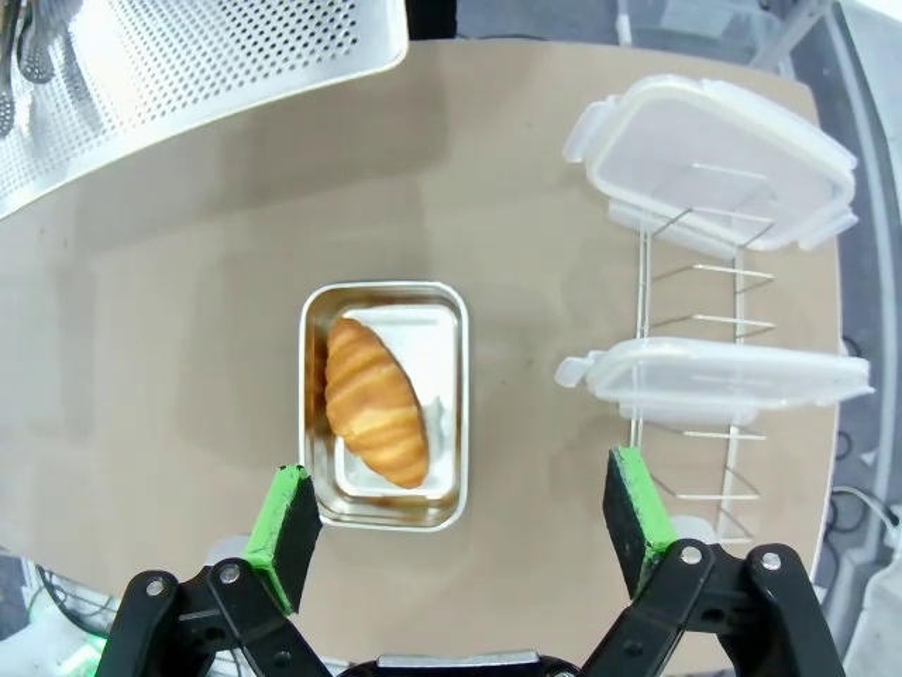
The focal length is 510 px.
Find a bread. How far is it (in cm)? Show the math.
Pixel: (374, 412)
Endpoints: (336, 320), (403, 487)
Apparent size = sqrt((403 - 336)^2 + (487 - 320)^2) = 180 px
Actual size ≈ 14.4 cm
Depth = focal length * actual size / apparent size = 510 * 14.4 / 180 = 40.8 cm
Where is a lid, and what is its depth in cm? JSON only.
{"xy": [709, 154], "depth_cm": 29.8}
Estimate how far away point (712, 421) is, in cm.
39.6
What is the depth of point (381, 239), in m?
0.430
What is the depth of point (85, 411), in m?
0.461
